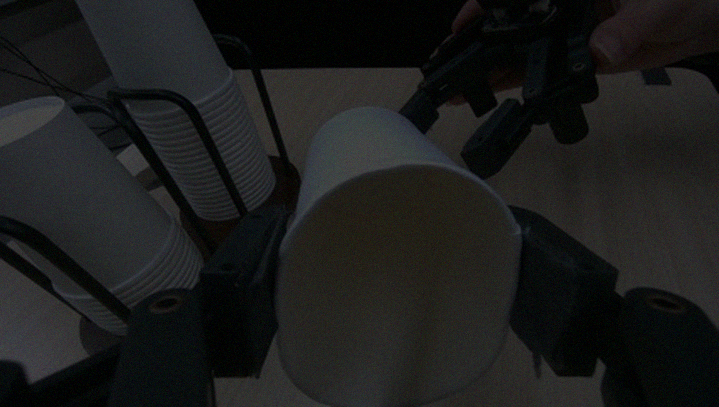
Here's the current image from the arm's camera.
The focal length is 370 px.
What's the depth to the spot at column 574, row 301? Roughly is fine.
The spot at column 574, row 301 has a depth from the camera of 6 centimetres.
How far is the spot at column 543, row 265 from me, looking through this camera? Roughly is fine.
Measured from the camera, the spot at column 543, row 265 is 7 centimetres away.
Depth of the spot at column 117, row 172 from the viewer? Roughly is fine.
The estimated depth of the spot at column 117, row 172 from the camera is 20 centimetres.
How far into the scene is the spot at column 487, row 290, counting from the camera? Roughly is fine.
The spot at column 487, row 290 appears at a camera distance of 9 centimetres.
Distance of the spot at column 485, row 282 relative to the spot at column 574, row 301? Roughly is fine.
Taking depth into account, the spot at column 574, row 301 and the spot at column 485, row 282 are 3 centimetres apart.
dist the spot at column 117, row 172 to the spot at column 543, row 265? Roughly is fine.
The spot at column 543, row 265 lies at a distance from the spot at column 117, row 172 of about 21 centimetres.
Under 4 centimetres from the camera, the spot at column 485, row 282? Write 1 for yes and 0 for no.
0
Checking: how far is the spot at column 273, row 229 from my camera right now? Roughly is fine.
The distance from the camera to the spot at column 273, row 229 comes out to 9 centimetres.
